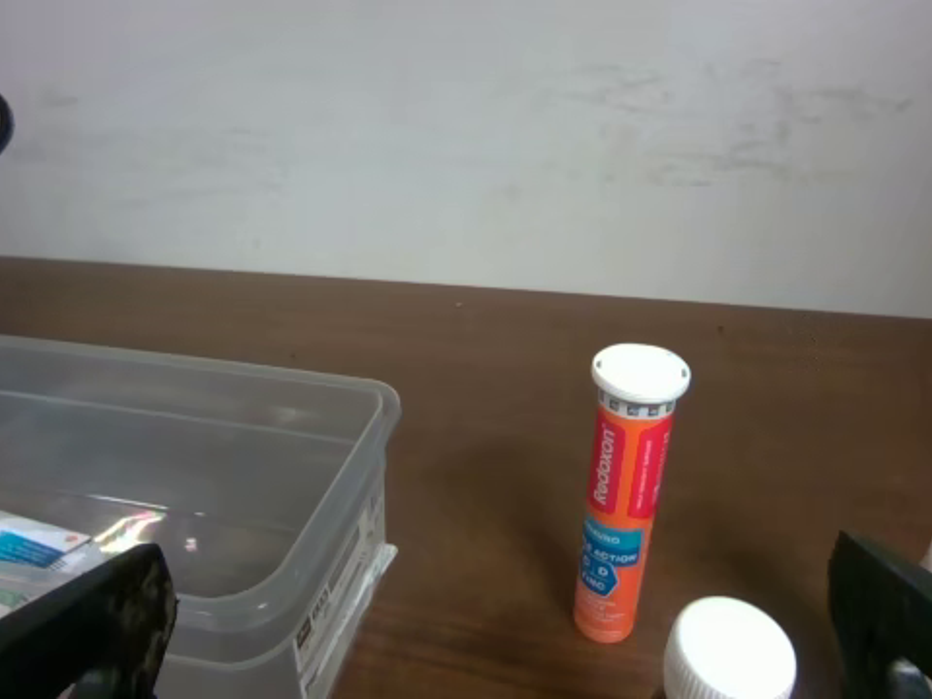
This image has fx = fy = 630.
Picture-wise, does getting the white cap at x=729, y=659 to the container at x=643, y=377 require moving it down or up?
up
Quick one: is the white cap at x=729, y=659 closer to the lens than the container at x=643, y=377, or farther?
closer
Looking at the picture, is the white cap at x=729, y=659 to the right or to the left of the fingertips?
right
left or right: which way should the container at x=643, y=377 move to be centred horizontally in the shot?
left
